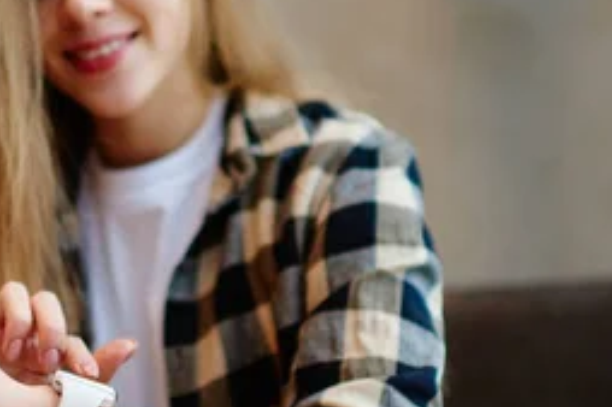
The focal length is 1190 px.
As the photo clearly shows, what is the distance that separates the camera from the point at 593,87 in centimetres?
181

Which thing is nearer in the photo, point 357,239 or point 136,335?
point 357,239

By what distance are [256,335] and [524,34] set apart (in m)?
0.81

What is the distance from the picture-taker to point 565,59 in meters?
1.83

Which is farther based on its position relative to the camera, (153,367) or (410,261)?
(153,367)

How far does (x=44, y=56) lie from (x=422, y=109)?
743 millimetres

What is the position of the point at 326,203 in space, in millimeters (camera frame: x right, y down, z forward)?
(20, 0, 1215)

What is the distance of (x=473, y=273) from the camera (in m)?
1.87

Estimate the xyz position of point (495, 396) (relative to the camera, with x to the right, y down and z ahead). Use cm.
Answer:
(22, 22, 142)

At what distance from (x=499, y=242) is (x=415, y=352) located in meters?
0.82

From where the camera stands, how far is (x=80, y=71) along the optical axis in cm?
134

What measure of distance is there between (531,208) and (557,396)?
497 millimetres

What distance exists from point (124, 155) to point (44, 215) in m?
0.16

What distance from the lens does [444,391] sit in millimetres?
1442

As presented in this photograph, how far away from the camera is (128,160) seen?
4.78ft

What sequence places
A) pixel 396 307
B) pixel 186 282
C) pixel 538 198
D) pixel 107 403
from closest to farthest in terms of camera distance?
pixel 107 403
pixel 396 307
pixel 186 282
pixel 538 198

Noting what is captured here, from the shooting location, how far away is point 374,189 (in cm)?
120

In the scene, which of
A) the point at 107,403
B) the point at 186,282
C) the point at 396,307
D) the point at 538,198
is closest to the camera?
the point at 107,403

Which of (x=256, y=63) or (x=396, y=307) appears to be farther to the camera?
(x=256, y=63)

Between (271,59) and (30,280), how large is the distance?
17.2 inches

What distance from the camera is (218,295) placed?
1284mm

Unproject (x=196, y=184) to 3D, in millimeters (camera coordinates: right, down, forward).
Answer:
(-129, -23, 1391)

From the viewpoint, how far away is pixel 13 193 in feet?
4.21
